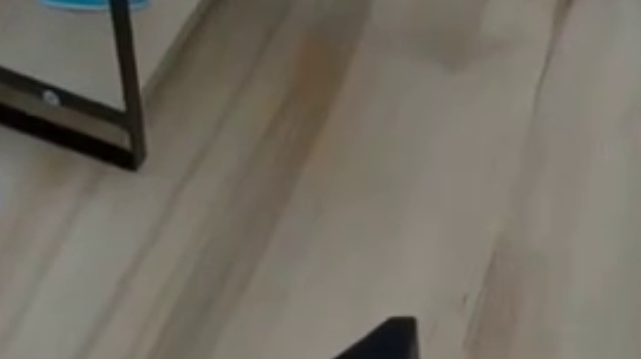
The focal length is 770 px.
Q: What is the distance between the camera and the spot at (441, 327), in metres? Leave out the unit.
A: 0.378
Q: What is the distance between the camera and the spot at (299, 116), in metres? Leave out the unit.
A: 0.438
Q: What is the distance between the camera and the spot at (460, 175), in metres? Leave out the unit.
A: 0.429
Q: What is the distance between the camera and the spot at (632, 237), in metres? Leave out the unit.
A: 0.421
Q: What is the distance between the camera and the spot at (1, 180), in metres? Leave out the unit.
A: 0.395
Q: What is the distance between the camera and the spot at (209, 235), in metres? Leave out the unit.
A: 0.392
